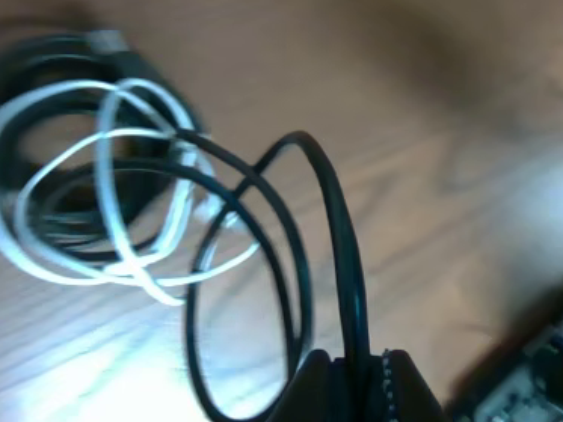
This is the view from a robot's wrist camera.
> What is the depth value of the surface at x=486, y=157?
415 millimetres
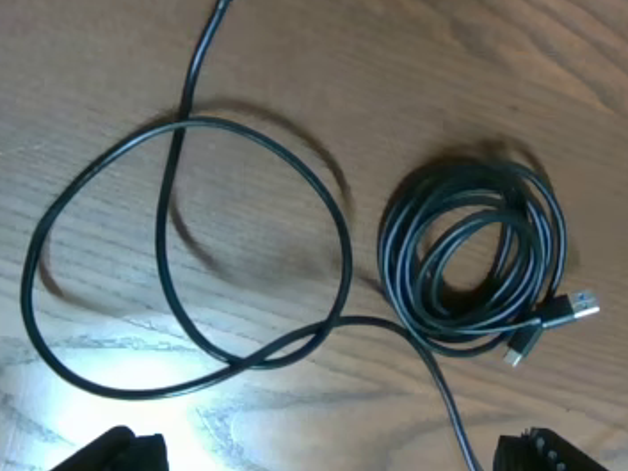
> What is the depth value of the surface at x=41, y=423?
280 millimetres
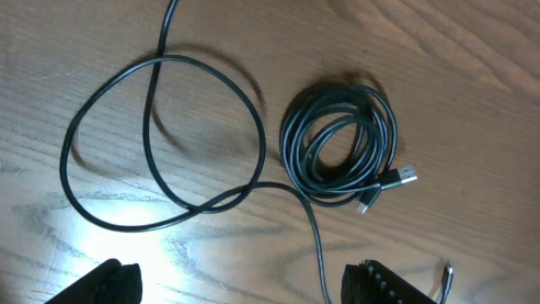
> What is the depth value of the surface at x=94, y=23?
236 millimetres
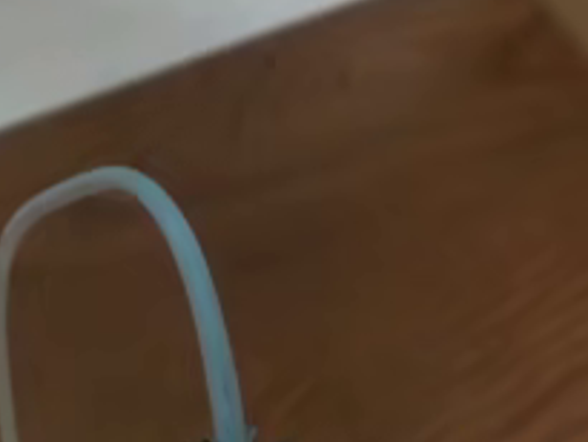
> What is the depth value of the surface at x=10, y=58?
534 millimetres
